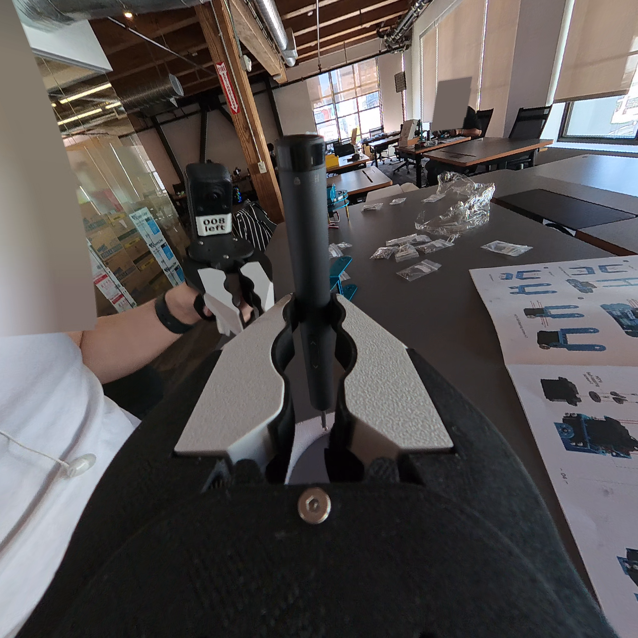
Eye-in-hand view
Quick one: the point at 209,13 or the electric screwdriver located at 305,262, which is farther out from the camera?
The point at 209,13 is further.
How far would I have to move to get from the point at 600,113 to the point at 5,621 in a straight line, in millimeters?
They're about 5772 millimeters apart.
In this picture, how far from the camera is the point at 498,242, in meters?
Looks like 0.47 meters.
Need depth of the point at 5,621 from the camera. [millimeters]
Depth: 157 millimeters.
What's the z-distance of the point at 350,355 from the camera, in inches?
Around 4 inches.
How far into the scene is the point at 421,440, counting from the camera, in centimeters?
7 centimeters, roughly.
